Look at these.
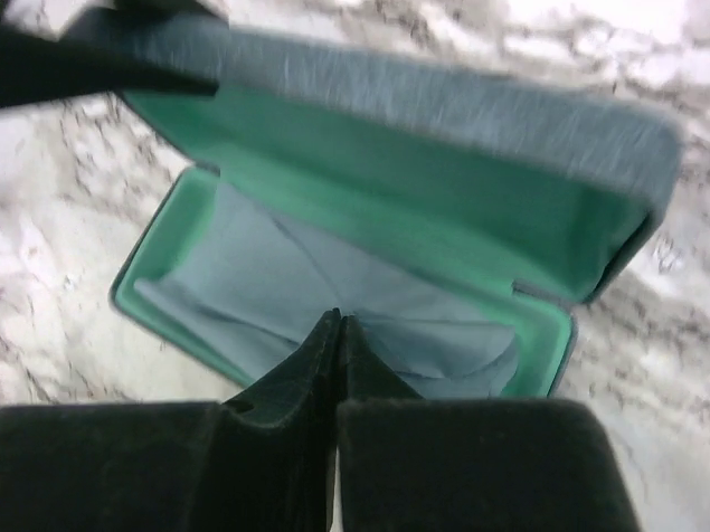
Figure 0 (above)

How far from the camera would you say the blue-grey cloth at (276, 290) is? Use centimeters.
17.0 cm
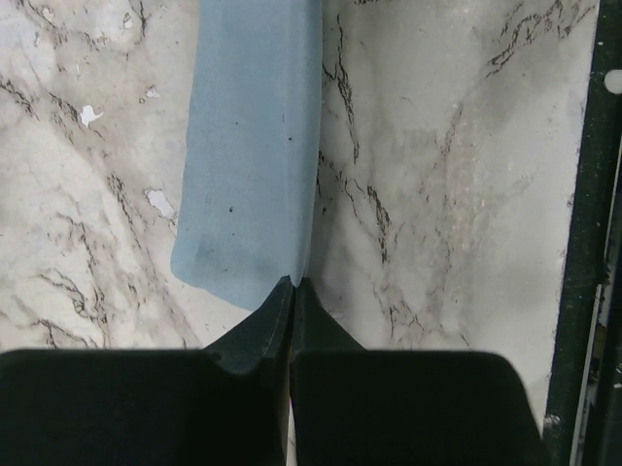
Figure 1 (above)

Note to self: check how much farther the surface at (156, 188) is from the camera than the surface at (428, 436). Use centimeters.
12.0 cm
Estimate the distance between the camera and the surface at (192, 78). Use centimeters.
13.5 cm
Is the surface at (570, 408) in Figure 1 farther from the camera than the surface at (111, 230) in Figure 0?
No
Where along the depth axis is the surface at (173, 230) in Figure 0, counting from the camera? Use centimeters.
18.3 cm
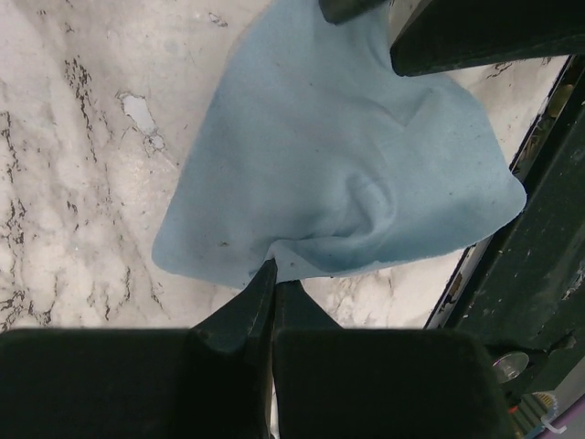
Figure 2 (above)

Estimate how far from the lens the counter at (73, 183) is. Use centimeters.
12.1 cm
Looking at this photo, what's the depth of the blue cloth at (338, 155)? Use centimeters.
13.5 cm
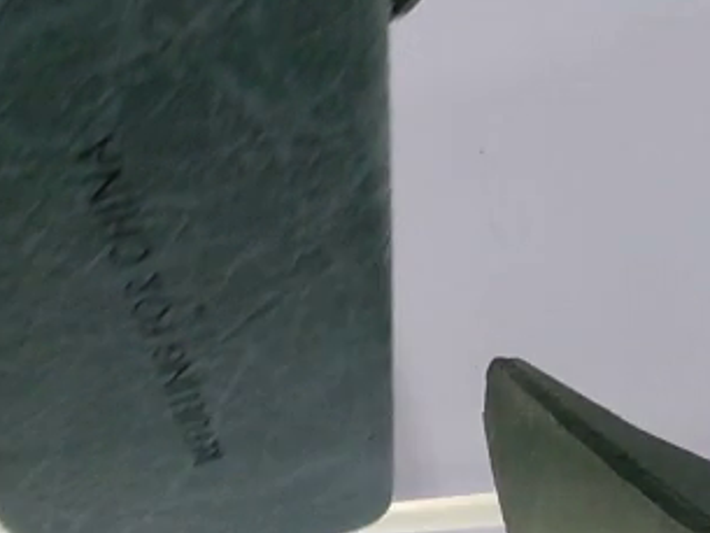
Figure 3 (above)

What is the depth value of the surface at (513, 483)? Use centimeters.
13.8 cm
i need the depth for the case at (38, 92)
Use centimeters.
8.0 cm
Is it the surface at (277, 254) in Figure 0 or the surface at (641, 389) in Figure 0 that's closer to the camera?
The surface at (641, 389) in Figure 0
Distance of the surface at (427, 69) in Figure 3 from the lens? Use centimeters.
72.6 cm
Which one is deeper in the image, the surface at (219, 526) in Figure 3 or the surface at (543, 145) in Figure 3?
The surface at (543, 145) in Figure 3
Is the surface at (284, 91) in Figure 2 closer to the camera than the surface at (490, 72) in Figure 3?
Yes
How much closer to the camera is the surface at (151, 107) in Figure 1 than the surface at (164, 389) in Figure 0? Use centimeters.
4.8 cm
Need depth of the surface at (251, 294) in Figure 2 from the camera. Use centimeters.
10.3 cm
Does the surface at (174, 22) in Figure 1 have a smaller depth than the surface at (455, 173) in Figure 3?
Yes
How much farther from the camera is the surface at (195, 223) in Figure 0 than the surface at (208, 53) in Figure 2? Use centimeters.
7.5 cm
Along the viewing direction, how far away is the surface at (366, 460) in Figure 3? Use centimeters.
15.0 cm
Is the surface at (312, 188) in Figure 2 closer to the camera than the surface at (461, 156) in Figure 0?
No
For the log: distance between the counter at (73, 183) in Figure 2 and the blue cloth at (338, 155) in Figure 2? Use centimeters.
9.4 cm
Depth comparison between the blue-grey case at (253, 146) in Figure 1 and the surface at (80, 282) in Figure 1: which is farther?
The surface at (80, 282) in Figure 1
